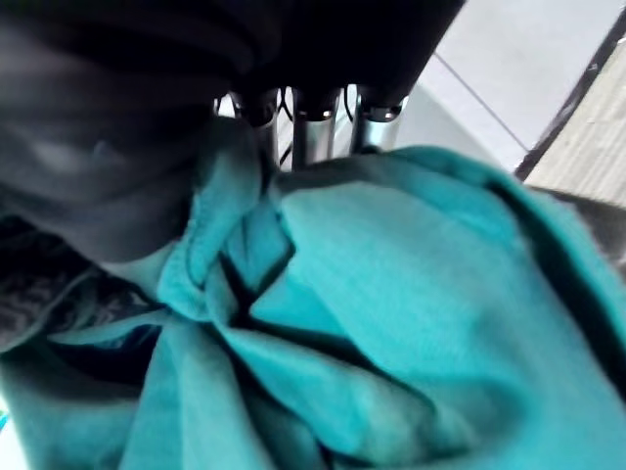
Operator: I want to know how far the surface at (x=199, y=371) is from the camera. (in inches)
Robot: 2.6
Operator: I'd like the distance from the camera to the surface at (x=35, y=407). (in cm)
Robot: 7.2
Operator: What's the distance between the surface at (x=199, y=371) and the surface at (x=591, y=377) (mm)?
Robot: 70
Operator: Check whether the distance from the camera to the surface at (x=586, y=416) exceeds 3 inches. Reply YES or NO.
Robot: NO
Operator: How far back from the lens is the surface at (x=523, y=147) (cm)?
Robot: 68.4
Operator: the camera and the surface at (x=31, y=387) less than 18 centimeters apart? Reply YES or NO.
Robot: YES
